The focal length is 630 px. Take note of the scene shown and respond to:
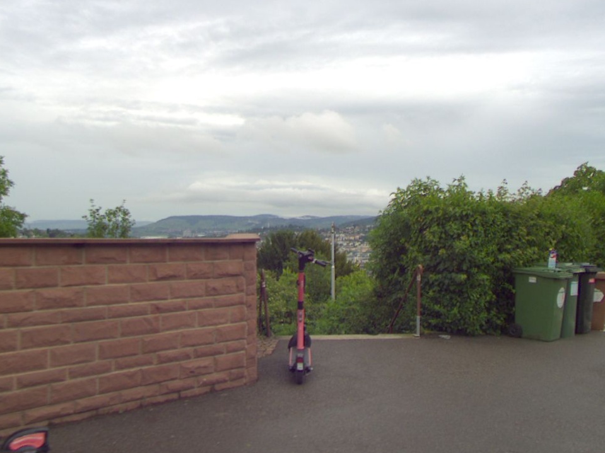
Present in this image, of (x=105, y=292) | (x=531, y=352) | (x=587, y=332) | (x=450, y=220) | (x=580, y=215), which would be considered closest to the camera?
(x=105, y=292)

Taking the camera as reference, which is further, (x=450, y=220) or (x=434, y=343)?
(x=450, y=220)

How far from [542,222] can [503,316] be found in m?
1.74

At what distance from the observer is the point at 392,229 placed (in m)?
10.8

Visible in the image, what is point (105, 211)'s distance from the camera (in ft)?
104

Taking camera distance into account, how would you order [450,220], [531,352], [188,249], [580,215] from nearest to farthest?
[188,249] < [531,352] < [450,220] < [580,215]

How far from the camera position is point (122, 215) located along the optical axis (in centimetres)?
3106

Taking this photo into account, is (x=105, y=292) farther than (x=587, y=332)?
No

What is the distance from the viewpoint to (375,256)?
11.1 meters

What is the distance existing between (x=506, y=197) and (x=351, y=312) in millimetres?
4942

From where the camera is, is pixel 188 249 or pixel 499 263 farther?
pixel 499 263

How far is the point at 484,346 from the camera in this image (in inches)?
321

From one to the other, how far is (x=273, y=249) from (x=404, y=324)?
42.5 metres

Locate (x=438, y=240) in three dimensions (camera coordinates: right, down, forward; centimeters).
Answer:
(190, 20, 905)

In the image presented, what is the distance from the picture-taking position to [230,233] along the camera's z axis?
20.9 feet

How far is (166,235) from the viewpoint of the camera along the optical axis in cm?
523

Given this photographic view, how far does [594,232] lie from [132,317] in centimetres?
1007

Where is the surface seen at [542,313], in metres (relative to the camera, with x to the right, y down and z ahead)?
(3.32, 1.18, 9.06)

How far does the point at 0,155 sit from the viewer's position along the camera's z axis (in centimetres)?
2579

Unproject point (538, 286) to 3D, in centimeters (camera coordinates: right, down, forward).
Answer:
(328, 82, 908)

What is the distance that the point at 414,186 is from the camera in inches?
435

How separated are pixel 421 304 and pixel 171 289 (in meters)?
4.90

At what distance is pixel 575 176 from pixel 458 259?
51.8 meters
